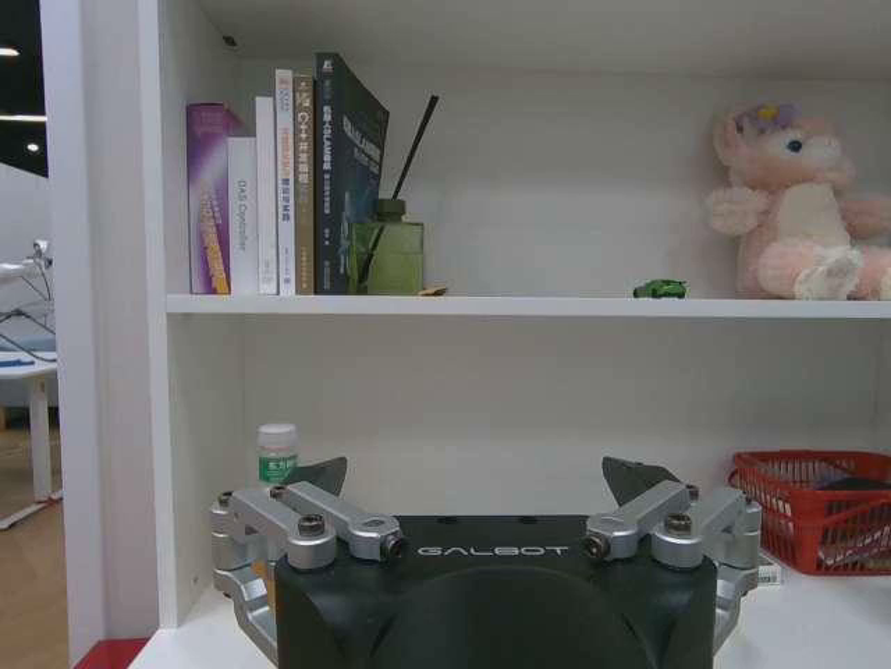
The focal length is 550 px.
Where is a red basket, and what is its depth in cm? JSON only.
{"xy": [824, 533], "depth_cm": 67.2}
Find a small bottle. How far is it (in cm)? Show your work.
Position in the image: (276, 438)
Edges: (259, 454), (297, 454)
Apparent span = 297 - 259 = 38 px
Physical span ~ 3.8 cm
Distance = focal length * physical span / apparent span = 550 * 3.8 / 38 = 55.0 cm
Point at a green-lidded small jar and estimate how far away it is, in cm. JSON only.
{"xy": [387, 243], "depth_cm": 66.1}
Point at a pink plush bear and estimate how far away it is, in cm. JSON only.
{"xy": [790, 167], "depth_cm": 70.2}
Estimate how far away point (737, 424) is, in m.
0.832
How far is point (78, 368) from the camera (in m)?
0.767
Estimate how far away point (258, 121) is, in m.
0.576
